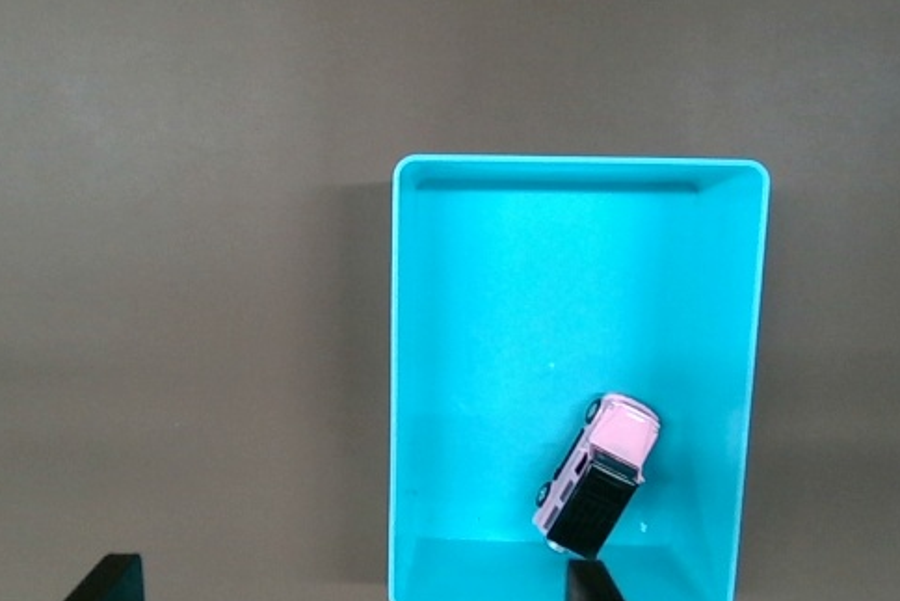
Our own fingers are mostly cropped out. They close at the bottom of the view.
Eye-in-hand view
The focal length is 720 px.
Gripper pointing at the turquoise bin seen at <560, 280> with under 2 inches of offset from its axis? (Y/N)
N
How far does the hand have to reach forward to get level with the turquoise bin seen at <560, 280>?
16.2 inches
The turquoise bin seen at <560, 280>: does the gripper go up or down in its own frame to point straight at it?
up
